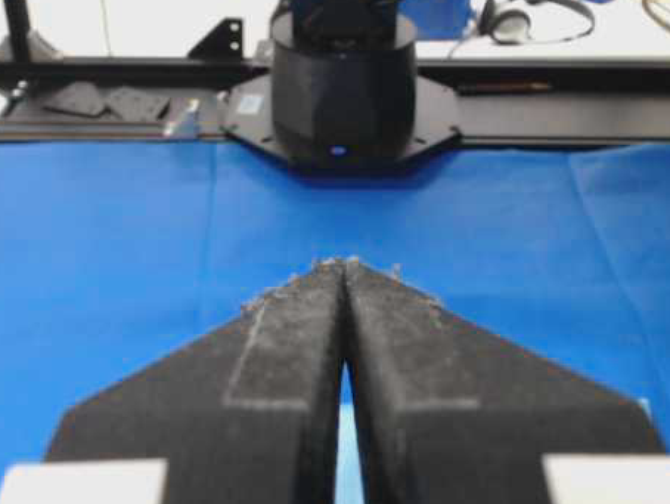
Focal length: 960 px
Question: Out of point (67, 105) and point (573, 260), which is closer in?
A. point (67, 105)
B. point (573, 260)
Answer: B.

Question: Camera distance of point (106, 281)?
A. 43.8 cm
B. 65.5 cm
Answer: B.

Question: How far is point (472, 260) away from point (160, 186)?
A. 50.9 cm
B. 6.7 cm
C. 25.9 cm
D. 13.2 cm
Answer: C.

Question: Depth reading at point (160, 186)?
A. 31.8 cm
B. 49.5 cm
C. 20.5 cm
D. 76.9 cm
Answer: D.

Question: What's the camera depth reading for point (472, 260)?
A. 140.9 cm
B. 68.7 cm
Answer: B.

